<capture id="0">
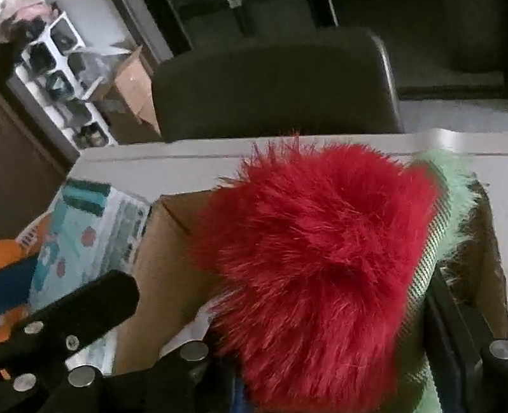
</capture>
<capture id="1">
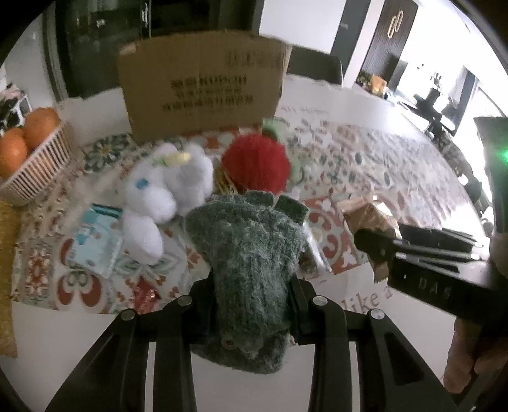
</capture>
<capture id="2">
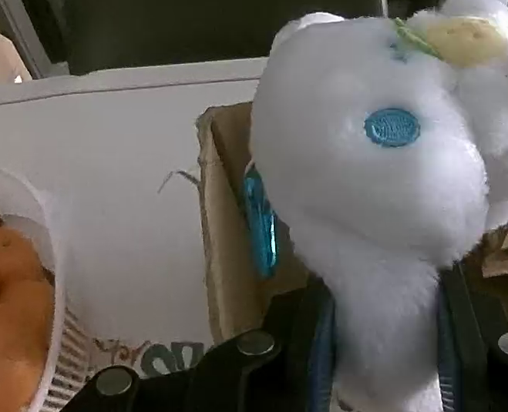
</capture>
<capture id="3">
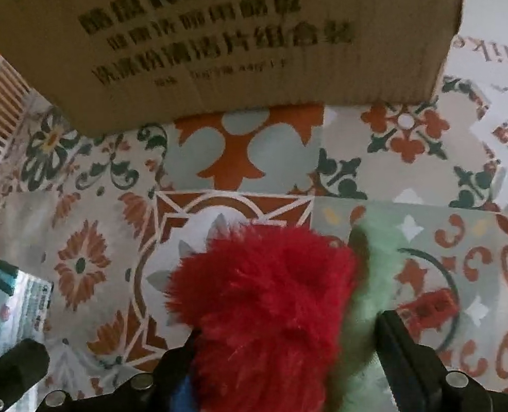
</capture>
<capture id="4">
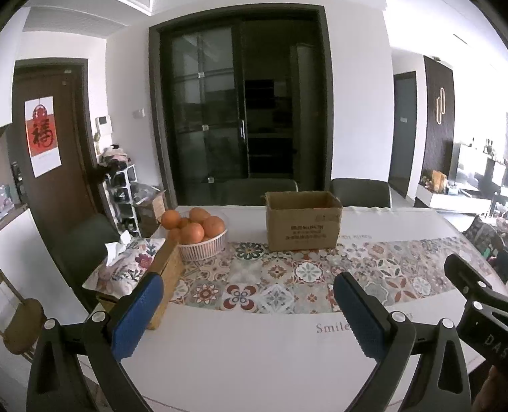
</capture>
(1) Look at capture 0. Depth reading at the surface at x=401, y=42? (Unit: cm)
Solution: 162 centimetres.
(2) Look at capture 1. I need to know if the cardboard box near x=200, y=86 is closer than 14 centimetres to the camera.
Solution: No.
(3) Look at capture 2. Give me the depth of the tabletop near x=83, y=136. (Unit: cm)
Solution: 48 centimetres.
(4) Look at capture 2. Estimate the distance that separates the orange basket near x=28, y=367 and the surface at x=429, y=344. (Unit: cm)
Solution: 26 centimetres.
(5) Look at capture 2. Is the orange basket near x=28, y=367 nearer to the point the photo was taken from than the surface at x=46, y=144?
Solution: Yes.
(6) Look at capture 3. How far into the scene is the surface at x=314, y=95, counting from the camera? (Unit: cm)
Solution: 16 centimetres.
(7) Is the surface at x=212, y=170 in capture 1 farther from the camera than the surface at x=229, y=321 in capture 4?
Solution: No.
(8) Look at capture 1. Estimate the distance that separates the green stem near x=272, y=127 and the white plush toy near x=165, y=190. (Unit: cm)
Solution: 14 centimetres.
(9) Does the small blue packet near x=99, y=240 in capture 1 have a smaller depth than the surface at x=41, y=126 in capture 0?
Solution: Yes.
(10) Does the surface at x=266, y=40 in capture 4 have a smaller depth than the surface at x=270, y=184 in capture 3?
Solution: No.
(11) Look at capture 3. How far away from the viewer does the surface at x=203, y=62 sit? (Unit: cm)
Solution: 14 centimetres.
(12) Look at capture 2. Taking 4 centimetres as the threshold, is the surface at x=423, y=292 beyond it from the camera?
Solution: Yes.
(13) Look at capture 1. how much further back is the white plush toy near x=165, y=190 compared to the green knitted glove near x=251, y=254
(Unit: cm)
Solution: 7 centimetres.
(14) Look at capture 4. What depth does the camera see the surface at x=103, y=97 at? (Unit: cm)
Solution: 148 centimetres.
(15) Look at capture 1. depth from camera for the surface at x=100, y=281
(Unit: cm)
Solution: 15 centimetres.
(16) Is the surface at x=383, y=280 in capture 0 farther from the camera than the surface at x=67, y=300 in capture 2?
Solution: No.
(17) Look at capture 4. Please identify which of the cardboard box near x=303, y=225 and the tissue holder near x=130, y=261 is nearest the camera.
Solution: The tissue holder.
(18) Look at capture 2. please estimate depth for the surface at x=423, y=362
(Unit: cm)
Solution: 10 centimetres.
